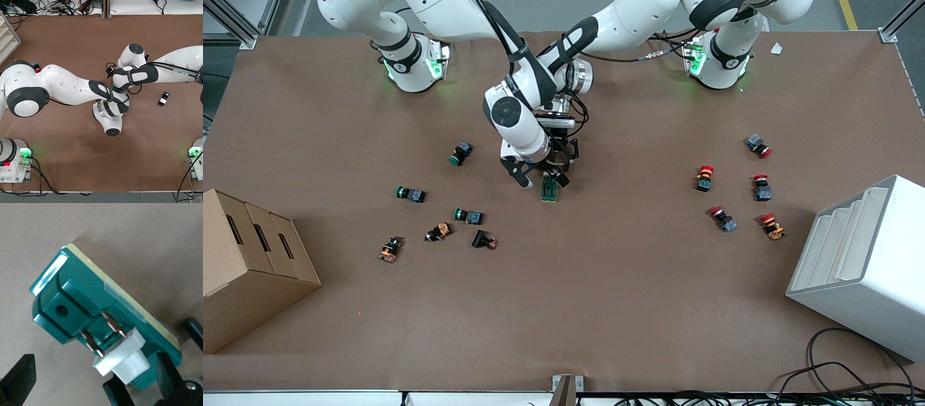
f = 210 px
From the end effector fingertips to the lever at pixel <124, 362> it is 4 centimetres.
